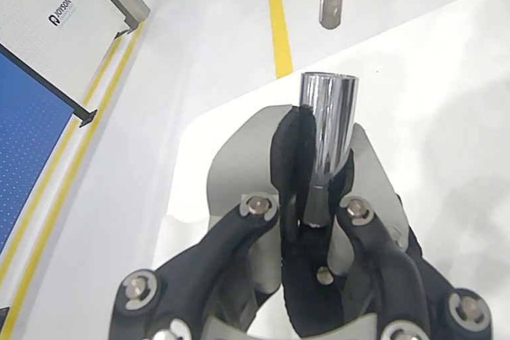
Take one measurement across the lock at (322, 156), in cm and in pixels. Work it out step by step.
Actual size ≈ 5.4 cm
Edge pixels: (317, 226), (330, 73)
Size in the image = √((330 - 317)² + (226 - 73)²) = 154 px
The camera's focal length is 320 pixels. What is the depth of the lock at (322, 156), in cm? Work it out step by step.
Distance from the camera = focal length · actual size / size in the image = 320 · 5.4 / 154 = 11.2 cm
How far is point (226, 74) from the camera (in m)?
1.991
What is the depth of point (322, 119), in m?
0.107
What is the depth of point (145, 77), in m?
2.566
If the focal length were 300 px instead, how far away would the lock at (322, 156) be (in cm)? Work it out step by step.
Distance from the camera = focal length · actual size / size in the image = 300 · 5.4 / 154 = 10.5 cm
